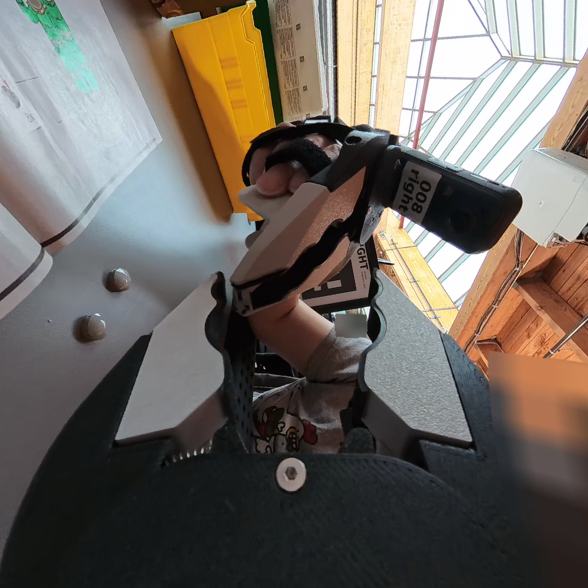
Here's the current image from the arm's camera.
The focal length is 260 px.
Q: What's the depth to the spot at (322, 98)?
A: 62.8 centimeters
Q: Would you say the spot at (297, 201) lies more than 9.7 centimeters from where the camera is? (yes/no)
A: yes
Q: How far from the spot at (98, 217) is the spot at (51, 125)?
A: 5.1 centimeters
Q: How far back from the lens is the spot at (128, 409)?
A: 6.7 centimeters
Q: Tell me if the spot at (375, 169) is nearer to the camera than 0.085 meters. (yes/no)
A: no
